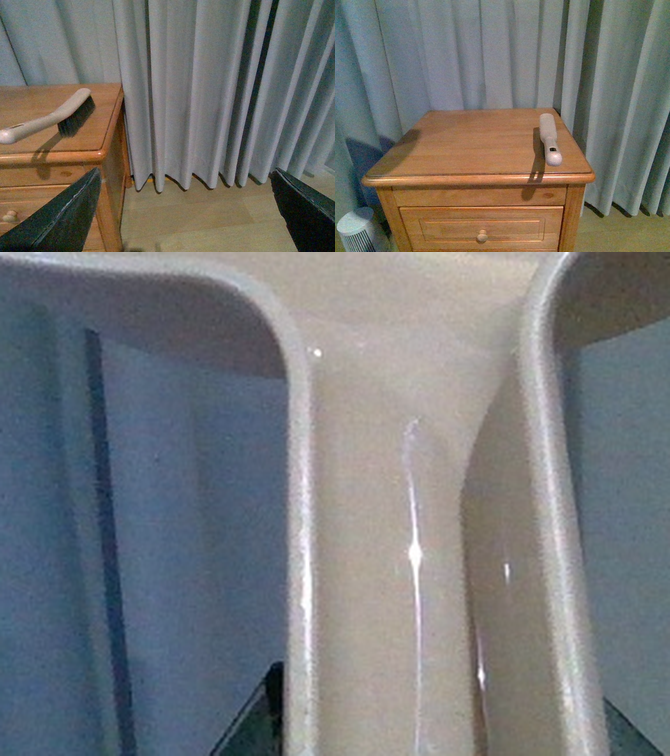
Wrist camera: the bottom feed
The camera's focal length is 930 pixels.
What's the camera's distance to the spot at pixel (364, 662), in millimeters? About 92 mm from the camera.
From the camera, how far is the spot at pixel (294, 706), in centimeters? Estimated at 7.9 cm.
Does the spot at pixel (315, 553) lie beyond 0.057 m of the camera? Yes
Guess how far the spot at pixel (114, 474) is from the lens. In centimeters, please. Around 66.1 cm.
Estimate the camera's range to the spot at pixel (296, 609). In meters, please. It's about 0.084 m away.
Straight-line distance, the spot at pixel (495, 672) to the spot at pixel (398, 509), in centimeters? Roughly 2.1 cm.
